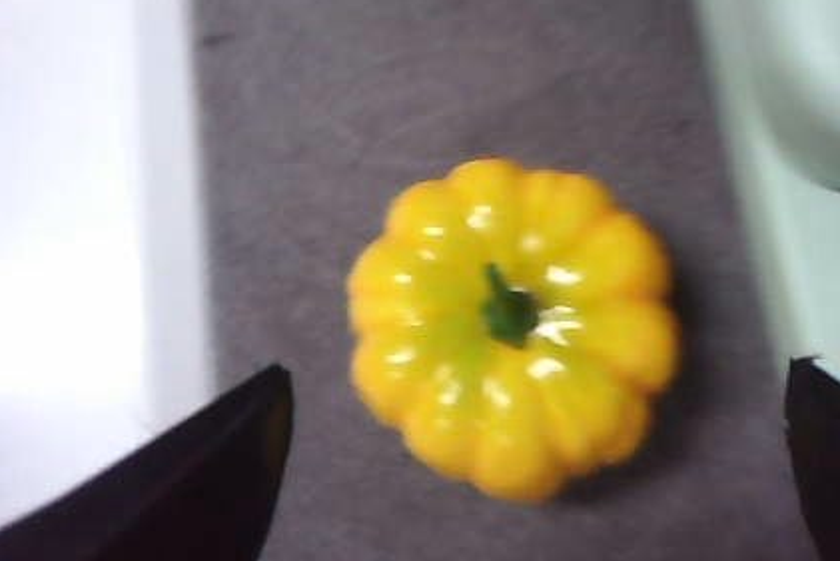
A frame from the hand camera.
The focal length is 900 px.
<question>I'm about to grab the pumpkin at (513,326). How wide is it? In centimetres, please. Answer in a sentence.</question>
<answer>A grasp on the pumpkin at (513,326) requires a jaw opening of about 7.8 centimetres.</answer>
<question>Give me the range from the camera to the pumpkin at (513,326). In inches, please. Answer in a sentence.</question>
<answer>From the viewpoint of this photo, the pumpkin at (513,326) is 7.9 inches away.</answer>
